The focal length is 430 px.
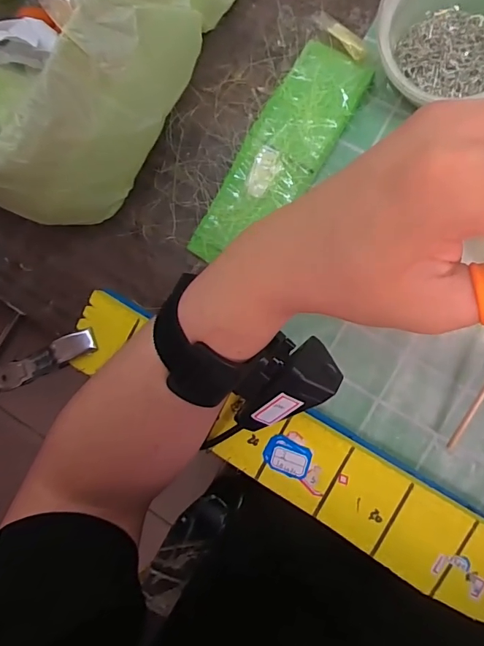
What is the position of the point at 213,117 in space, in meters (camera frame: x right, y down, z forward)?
(-0.022, -0.162, 0.331)

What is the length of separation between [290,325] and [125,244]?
148 millimetres

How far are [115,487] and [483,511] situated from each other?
0.247 meters

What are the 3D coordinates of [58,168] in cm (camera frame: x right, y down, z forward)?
(-11.9, -10.1, 28.4)

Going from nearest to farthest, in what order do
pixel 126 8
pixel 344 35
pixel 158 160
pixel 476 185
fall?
pixel 476 185 < pixel 126 8 < pixel 344 35 < pixel 158 160

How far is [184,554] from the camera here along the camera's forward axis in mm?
402

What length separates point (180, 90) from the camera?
0.315 metres

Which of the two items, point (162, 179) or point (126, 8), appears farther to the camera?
point (162, 179)

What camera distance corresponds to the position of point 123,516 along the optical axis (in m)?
0.285

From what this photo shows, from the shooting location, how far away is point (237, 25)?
32.2 centimetres

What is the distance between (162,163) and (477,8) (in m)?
0.253

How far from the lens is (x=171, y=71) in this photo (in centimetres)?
29.6

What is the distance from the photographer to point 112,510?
277 mm

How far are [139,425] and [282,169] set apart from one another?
7.76 inches

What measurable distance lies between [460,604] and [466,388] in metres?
0.137

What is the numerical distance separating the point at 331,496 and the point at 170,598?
0.204m

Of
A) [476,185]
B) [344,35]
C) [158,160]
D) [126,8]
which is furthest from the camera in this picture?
[158,160]

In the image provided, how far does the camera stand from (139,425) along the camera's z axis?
10.27 inches

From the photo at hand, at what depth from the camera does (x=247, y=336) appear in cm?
20.4

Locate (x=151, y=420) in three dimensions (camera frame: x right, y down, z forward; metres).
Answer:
(-0.052, 0.056, 0.259)

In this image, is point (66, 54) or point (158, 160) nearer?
point (66, 54)

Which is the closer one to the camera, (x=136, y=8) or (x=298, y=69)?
(x=136, y=8)

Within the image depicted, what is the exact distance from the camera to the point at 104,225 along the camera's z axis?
35.0 cm
